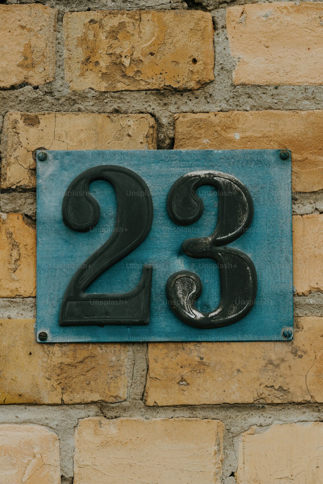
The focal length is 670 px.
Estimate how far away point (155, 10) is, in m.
0.543
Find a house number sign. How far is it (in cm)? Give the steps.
Location: (164, 245)
Edges: (38, 247), (290, 245)
Size in the image = sqrt((290 - 38)**2 + (247 - 245)**2) = 252 px
Actual size ~ 20.1 cm
Depth = focal length * actual size / size in the image = 670 * 20.1 / 252 = 53.4 cm
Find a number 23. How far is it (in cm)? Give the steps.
Location: (136, 235)
Edges: (68, 226), (242, 252)
Size in the image = sqrt((242 - 68)**2 + (252 - 226)**2) = 176 px
Actual size ~ 14.0 cm
Depth = focal length * actual size / size in the image = 670 * 14.0 / 176 = 53.3 cm
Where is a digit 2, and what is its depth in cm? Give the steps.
Location: (110, 250)
Edges: (104, 324), (113, 166)
Size in the image = sqrt((113 - 104)**2 + (324 - 166)**2) = 158 px
Actual size ~ 12.6 cm
Depth = focal length * actual size / size in the image = 670 * 12.6 / 158 = 53.4 cm
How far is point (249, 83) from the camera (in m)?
0.546
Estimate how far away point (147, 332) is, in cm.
53.0
